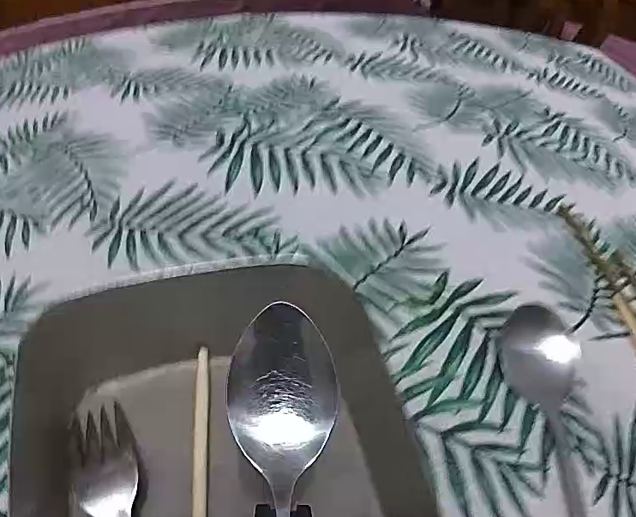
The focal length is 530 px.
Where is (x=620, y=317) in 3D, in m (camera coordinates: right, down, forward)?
(0.176, 0.024, 0.271)

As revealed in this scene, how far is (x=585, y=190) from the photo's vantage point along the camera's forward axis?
366 millimetres

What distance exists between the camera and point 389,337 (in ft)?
0.80

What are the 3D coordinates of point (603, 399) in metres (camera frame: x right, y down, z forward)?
(0.143, 0.061, 0.228)

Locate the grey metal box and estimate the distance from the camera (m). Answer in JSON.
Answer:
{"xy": [45, 407], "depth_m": 0.167}

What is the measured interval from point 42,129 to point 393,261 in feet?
0.99

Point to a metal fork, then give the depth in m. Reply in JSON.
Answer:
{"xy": [105, 483], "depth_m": 0.166}

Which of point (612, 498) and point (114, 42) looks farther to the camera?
point (114, 42)

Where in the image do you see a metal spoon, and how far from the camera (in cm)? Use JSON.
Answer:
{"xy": [282, 398], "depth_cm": 13.1}

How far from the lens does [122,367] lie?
20.5 centimetres

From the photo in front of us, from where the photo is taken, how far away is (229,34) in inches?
21.25

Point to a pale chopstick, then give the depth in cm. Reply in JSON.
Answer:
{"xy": [201, 458], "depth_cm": 18.2}

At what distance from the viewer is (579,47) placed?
0.69 m

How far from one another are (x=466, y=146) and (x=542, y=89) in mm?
200

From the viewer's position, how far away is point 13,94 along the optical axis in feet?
1.44

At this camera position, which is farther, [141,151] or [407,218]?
[141,151]

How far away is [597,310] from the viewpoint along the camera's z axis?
0.27 metres

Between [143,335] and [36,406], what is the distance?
2.09 inches

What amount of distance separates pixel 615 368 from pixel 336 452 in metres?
0.16

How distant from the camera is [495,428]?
8.34 inches

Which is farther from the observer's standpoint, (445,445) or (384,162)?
(384,162)
